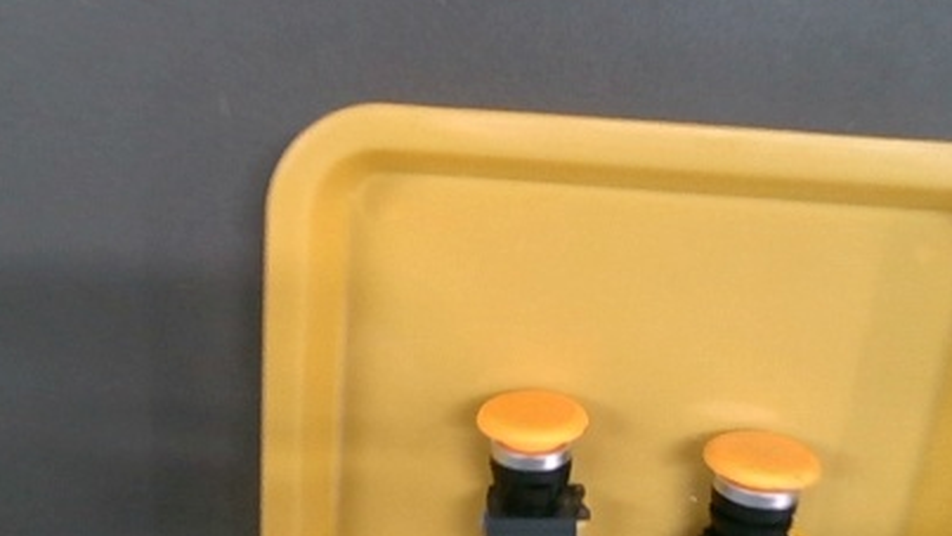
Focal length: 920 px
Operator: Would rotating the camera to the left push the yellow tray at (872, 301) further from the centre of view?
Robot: yes
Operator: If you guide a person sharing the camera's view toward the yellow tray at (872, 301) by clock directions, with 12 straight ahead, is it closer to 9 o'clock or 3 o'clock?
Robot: 3 o'clock
